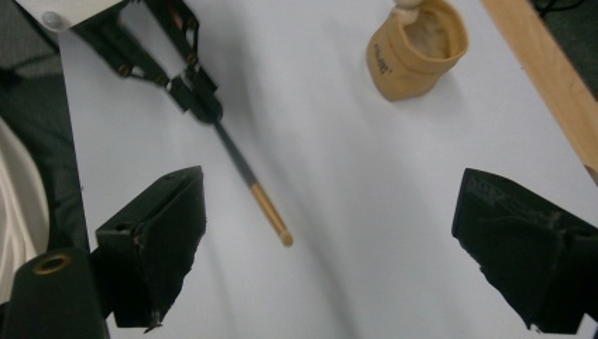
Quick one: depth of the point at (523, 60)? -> 40.2 cm
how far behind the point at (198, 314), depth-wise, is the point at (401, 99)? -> 8.2 cm
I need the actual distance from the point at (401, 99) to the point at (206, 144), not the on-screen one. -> 21.2 cm
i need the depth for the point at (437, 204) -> 30.6 cm
